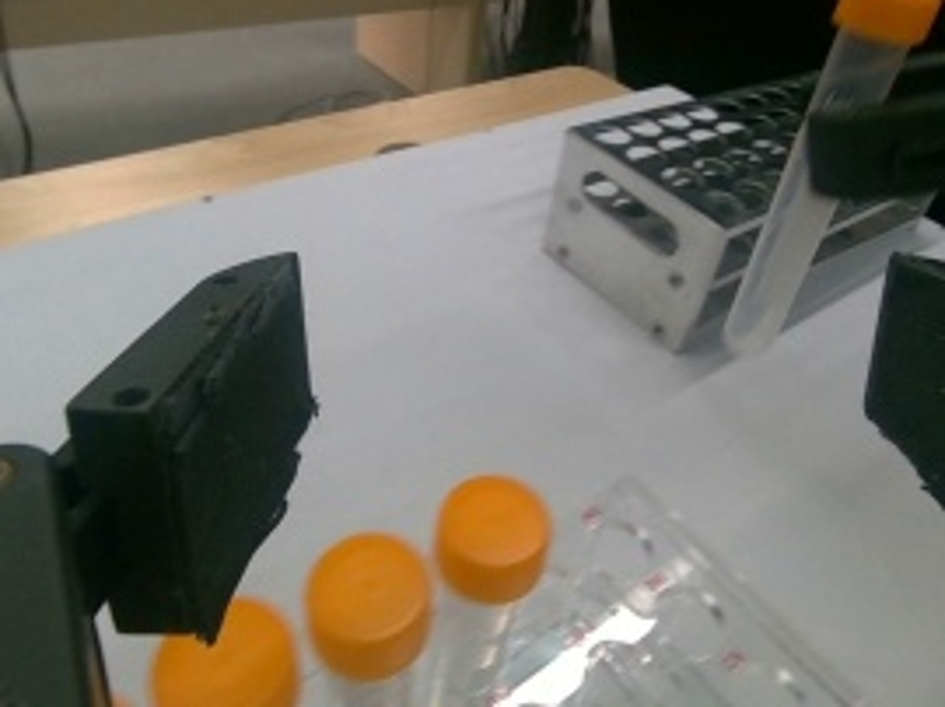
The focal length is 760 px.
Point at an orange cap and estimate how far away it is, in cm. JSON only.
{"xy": [369, 593], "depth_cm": 12.1}
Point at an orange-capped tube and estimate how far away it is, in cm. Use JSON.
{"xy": [491, 537], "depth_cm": 13.3}
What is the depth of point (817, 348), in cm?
38.7
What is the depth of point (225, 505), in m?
0.072
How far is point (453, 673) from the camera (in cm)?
16.1
